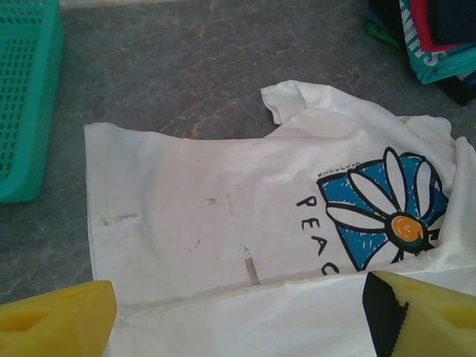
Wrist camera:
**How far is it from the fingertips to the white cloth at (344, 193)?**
14.3 inches from the fingertips.

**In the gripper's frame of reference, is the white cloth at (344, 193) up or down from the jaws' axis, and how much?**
Move the gripper 5.1 inches down.

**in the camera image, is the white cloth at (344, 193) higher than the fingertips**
Yes.

